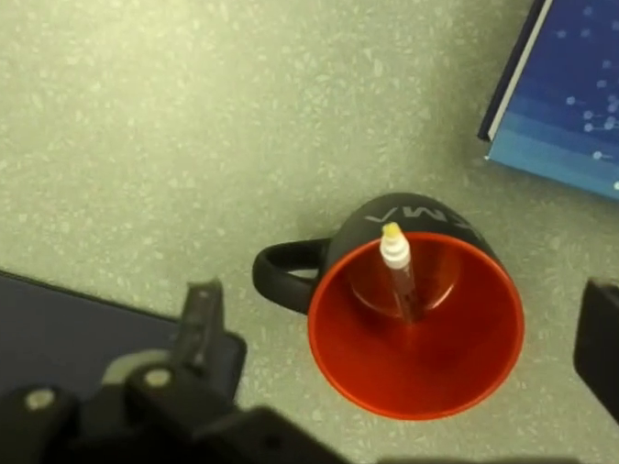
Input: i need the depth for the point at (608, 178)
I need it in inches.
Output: 12.1 inches
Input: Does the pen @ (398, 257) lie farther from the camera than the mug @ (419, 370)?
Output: nope
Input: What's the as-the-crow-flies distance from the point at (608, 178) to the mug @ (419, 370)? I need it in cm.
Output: 12.2 centimetres
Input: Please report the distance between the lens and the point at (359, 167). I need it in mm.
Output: 351 millimetres
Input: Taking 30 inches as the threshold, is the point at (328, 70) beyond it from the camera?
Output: nope
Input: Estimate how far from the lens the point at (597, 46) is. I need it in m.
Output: 0.289 metres
